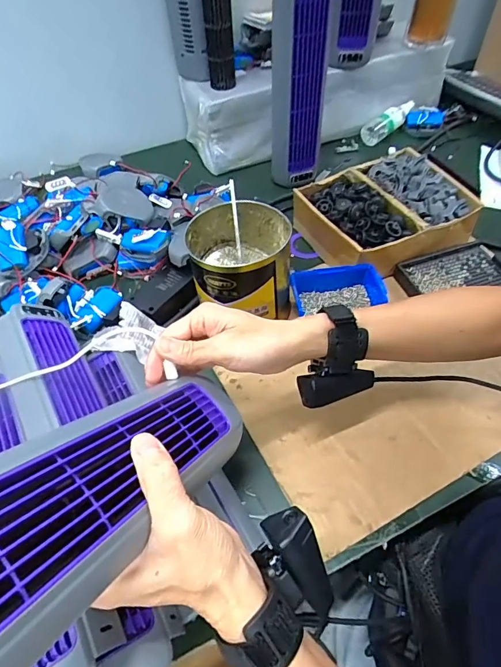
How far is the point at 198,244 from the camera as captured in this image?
0.526 metres

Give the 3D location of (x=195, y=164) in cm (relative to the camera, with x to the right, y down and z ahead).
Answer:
(-10.2, -31.4, 78.2)

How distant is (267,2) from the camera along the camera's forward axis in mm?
755

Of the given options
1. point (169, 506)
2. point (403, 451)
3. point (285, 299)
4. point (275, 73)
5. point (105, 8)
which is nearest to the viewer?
point (169, 506)

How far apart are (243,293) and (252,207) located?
12.1 cm

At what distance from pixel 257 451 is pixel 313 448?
6.0 cm

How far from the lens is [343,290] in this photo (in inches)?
22.15

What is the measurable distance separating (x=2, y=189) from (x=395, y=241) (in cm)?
64.5

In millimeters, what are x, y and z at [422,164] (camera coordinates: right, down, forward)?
(257, -253, 628)

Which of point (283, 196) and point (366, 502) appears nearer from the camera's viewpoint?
point (366, 502)

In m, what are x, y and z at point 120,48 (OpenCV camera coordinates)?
(-0.252, -0.552, 0.815)

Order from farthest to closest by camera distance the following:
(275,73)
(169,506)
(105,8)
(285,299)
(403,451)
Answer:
(105,8)
(275,73)
(285,299)
(403,451)
(169,506)

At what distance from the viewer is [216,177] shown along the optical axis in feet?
2.548

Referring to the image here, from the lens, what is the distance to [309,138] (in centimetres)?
70.6

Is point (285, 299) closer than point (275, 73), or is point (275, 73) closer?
point (285, 299)

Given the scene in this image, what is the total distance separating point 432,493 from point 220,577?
26.2 centimetres

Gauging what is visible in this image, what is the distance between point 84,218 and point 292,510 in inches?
19.35

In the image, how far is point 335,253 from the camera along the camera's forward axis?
588 millimetres

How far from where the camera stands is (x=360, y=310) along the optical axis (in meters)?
0.375

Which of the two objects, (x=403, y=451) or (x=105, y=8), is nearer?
(x=403, y=451)

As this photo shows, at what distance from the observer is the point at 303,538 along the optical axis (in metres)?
0.286

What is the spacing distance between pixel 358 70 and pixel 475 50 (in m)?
0.486

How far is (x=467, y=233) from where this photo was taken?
0.612 m
